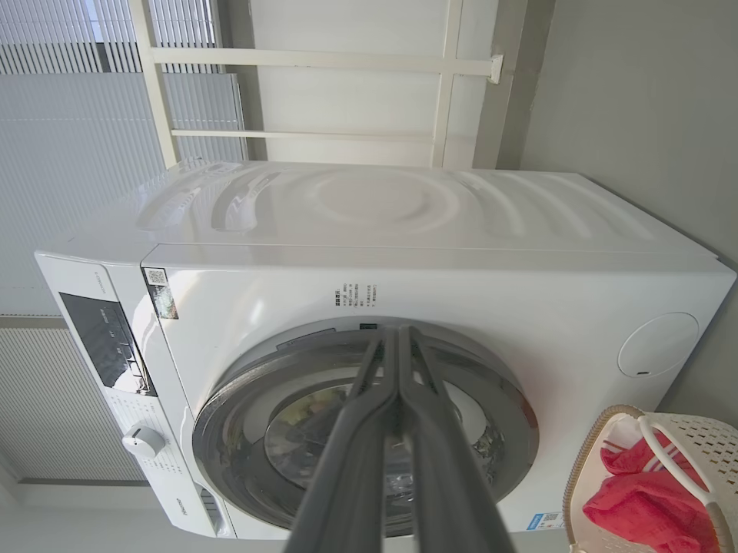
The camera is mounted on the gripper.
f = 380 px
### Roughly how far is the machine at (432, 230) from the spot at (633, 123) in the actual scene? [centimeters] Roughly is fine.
~41 centimeters

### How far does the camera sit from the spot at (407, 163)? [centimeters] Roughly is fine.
~112 centimeters

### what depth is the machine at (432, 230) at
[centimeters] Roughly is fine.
~47 centimeters

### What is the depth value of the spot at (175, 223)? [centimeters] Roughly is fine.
~48 centimeters

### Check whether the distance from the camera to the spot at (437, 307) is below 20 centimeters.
nope

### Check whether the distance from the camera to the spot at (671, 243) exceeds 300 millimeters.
yep

